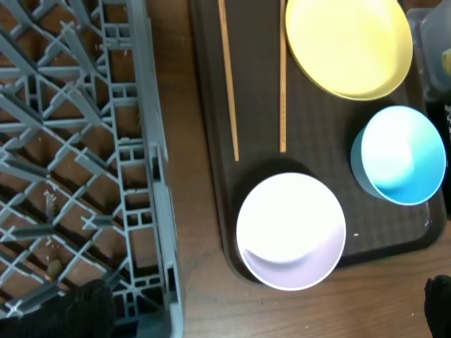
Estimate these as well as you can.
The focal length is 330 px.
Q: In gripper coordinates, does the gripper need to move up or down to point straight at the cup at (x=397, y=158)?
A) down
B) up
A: A
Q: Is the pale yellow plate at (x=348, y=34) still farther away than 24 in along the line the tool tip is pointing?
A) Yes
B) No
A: B
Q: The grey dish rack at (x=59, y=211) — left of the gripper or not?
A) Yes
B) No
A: A
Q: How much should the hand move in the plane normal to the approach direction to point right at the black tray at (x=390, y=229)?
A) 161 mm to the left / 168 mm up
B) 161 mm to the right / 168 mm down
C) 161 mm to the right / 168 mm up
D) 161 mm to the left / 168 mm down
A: B
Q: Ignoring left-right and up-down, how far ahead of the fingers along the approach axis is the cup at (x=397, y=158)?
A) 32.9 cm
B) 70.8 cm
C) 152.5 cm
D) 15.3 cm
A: A
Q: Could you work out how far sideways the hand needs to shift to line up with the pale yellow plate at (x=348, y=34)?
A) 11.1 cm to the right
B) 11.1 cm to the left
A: A
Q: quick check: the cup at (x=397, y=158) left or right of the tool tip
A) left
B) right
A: B
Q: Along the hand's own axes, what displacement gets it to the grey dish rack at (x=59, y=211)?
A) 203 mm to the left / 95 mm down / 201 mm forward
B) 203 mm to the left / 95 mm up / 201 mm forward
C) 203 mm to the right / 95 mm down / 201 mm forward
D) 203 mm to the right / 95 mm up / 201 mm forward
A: A
